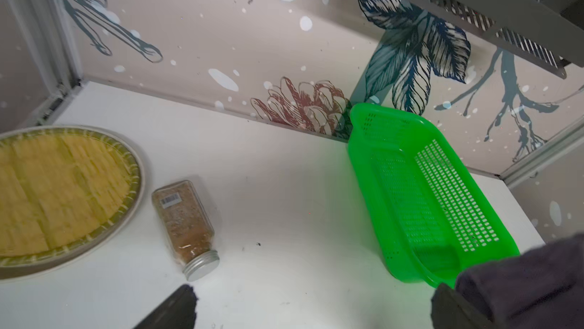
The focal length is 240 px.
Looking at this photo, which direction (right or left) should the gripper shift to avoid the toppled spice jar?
right

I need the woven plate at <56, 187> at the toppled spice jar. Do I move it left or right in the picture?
right

